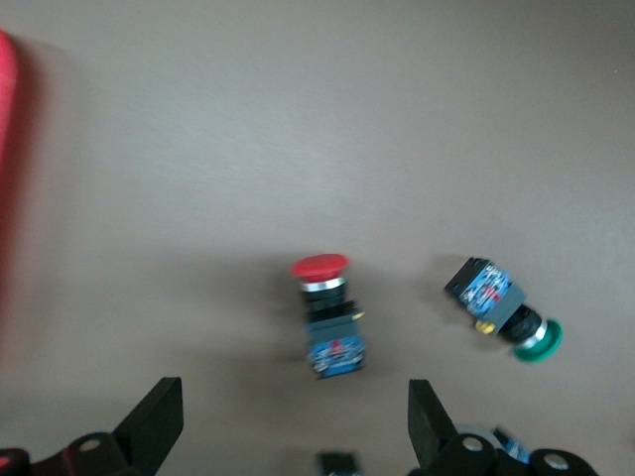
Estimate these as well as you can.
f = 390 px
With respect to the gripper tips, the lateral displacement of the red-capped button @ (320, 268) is 10 mm to the right.
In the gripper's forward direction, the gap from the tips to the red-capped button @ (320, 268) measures 90 mm.
